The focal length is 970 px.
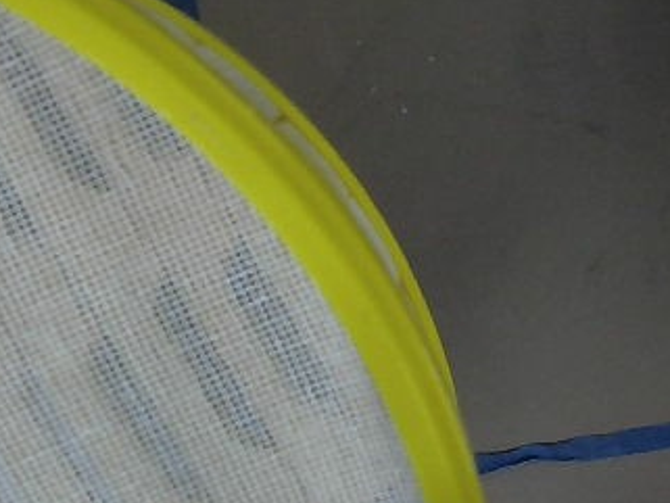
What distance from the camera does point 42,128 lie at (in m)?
0.153

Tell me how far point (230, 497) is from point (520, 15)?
20.8cm

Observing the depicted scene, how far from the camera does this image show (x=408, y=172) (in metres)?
0.326

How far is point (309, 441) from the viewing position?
6.37 inches

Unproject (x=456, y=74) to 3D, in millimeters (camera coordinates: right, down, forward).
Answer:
(40, -59, 320)

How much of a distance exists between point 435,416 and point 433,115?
208 millimetres

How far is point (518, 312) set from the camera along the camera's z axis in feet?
1.100

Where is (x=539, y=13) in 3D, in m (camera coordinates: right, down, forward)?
(0.067, -0.078, 0.316)

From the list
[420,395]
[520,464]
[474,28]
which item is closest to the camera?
[420,395]

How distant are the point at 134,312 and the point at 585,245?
0.684 ft

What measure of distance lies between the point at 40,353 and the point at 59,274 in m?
0.014

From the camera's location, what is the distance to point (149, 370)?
162mm

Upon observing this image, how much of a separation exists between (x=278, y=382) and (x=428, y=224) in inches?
6.96

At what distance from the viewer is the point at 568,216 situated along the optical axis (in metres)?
0.329

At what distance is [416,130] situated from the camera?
1.062 feet

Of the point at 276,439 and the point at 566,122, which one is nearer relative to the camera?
the point at 276,439

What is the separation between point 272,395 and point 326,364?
11 millimetres

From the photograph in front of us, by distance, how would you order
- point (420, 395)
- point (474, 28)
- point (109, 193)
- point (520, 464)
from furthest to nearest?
point (520, 464) > point (474, 28) > point (109, 193) > point (420, 395)

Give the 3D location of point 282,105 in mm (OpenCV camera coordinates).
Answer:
(-8, -22, 144)

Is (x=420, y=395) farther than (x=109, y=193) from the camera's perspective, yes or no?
No

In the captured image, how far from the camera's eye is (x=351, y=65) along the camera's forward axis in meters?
0.320

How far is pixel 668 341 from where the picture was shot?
1.105 feet

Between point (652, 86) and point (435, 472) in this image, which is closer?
point (435, 472)
